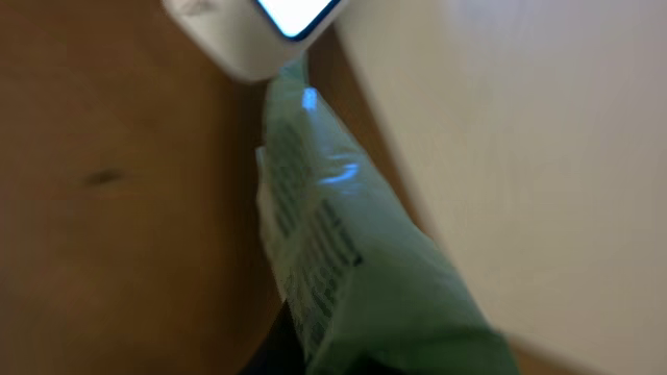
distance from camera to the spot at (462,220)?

498 mm

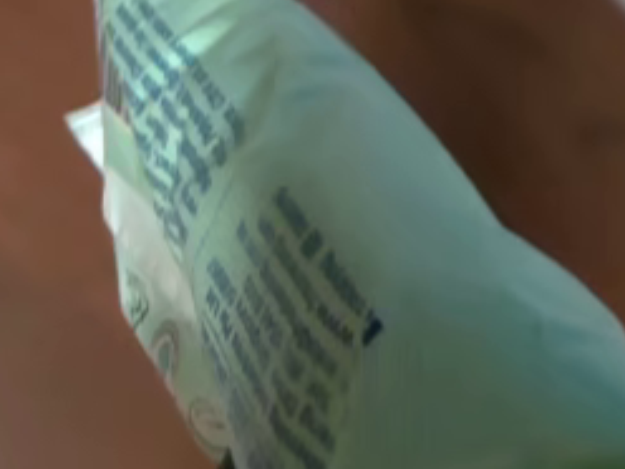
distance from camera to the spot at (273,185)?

88 mm

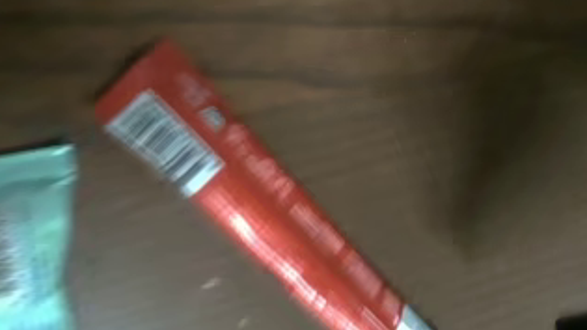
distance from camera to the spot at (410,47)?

223 mm

